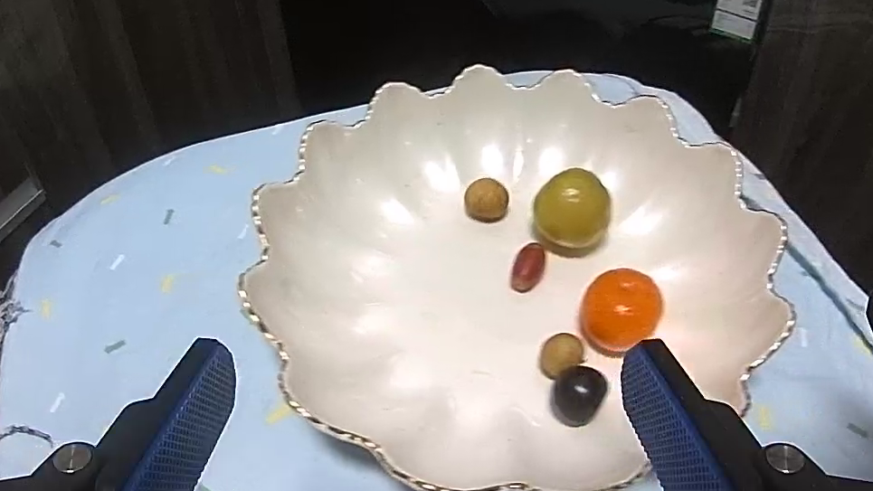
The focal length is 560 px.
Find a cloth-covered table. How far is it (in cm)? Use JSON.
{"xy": [145, 305], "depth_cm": 31.8}
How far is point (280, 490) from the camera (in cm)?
23.6
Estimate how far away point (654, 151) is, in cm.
33.8
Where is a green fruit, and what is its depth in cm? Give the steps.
Position in the image: (569, 212)
Edge pixels: (572, 167), (572, 255)
Span in pixels = 255 − 167 = 88 px
True span ≈ 5.2 cm
Depth = focal length × true span / span in pixels = 560 × 5.2 / 88 = 33.1 cm
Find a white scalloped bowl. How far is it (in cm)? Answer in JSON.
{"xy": [362, 305], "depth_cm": 30.9}
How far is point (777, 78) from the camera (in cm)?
45.6
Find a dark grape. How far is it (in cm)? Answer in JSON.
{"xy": [578, 395], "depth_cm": 24.1}
